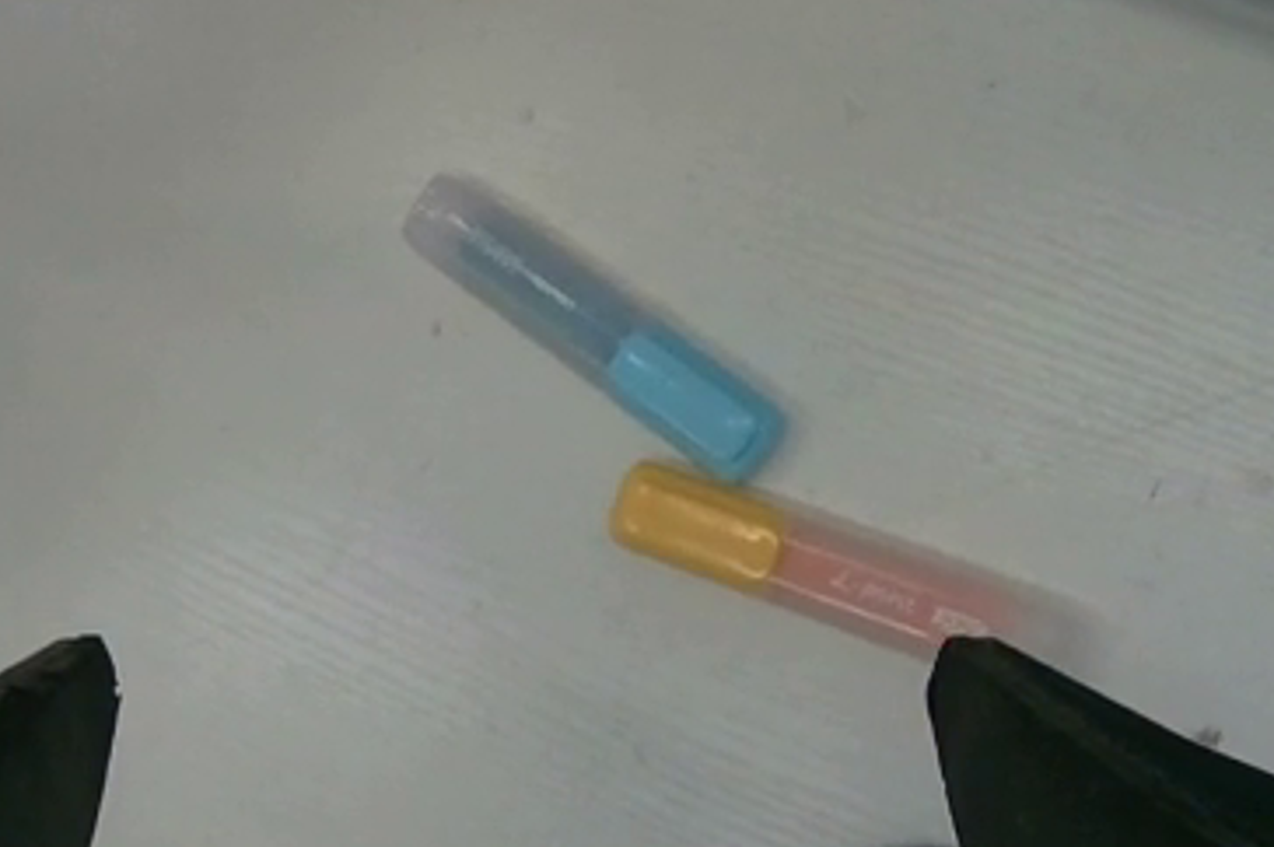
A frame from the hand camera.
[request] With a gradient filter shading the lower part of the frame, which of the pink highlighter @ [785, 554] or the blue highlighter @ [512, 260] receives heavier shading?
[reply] The pink highlighter.
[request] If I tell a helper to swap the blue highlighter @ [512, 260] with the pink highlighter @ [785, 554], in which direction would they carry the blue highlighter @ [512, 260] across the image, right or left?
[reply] Right.
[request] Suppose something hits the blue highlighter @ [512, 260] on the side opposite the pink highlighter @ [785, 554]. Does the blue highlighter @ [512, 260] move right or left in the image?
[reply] Right.
